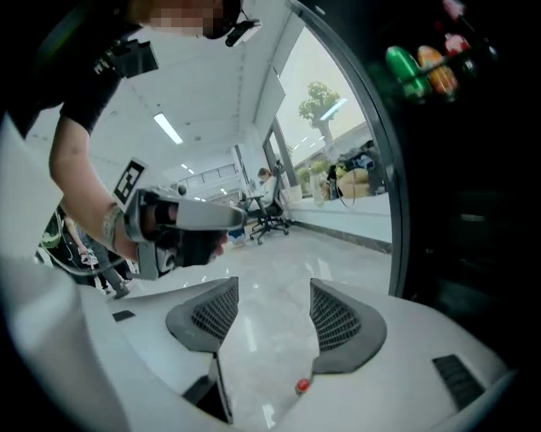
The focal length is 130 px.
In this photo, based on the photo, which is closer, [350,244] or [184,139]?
[350,244]

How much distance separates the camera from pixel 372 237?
2.579 feet

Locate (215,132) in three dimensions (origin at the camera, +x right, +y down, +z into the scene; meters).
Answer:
(-1.555, -2.378, 3.133)

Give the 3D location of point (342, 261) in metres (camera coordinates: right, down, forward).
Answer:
(0.532, 0.336, 0.843)

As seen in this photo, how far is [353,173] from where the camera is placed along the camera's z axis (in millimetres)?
798

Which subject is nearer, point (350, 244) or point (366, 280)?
point (366, 280)

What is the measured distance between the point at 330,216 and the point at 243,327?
3.784 feet

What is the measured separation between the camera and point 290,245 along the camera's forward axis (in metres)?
1.464

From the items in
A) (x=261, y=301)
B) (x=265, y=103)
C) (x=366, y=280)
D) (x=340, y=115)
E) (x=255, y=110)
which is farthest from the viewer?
(x=255, y=110)

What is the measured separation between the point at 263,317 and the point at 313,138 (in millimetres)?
1866

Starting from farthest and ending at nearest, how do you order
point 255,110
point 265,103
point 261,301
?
point 255,110 → point 265,103 → point 261,301

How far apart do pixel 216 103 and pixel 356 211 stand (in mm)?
3256

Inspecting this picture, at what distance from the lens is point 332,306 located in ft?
0.249

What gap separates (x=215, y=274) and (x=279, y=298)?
829 millimetres

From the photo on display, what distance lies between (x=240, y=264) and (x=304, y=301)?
0.861 metres

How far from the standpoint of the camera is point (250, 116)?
265.8cm

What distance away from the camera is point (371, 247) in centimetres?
82.2

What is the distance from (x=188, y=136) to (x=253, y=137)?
1744 millimetres

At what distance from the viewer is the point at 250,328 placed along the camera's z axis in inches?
20.57

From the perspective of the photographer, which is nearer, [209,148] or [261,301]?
[261,301]

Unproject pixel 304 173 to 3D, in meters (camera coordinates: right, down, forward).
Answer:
(0.540, -0.672, 1.954)

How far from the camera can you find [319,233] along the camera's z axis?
1523 millimetres

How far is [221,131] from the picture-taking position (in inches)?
125.40
